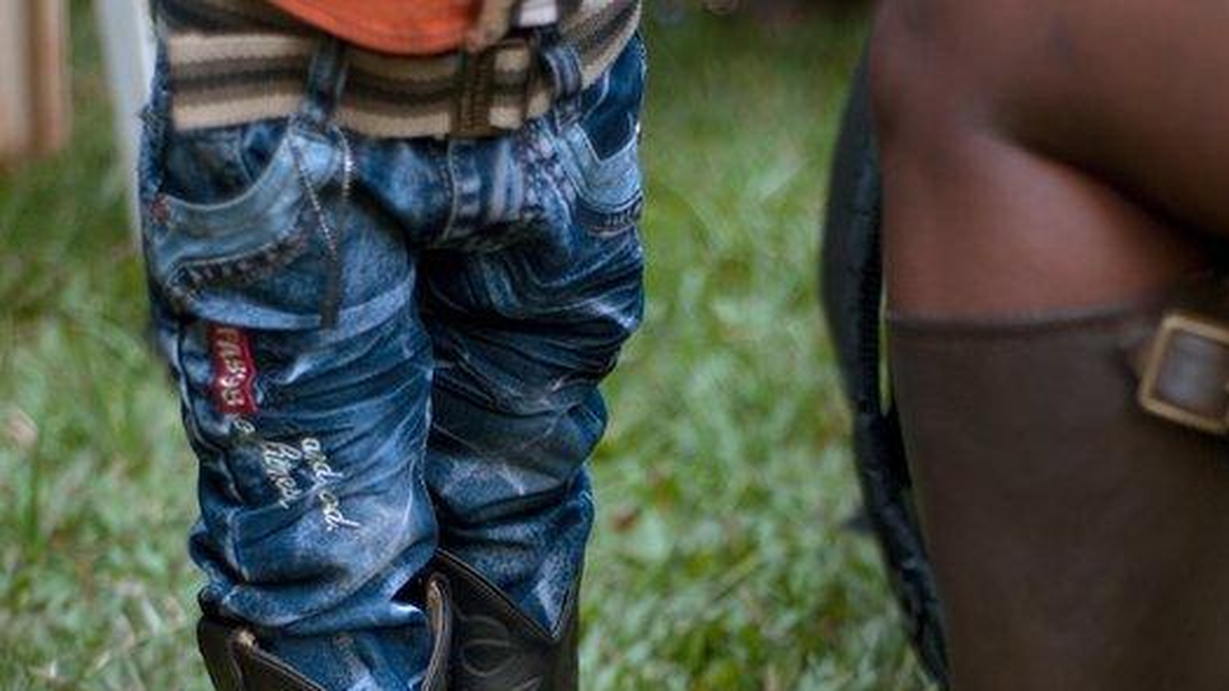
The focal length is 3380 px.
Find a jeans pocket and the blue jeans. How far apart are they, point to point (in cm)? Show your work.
Jeans pocket: at (230, 214), depth ≈ 135.4 cm
Blue jeans: at (394, 359), depth ≈ 142.9 cm
Difference across the image ≈ 8.0 cm
Depth difference = 142.9 − 135.4 = 7.5 cm
Straight-line distance = √(difference across the image² + depth difference²) = √(8.0² + 7.5²) = 11.0 cm
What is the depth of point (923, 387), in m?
1.279
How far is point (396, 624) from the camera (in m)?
1.471
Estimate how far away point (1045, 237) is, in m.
1.236
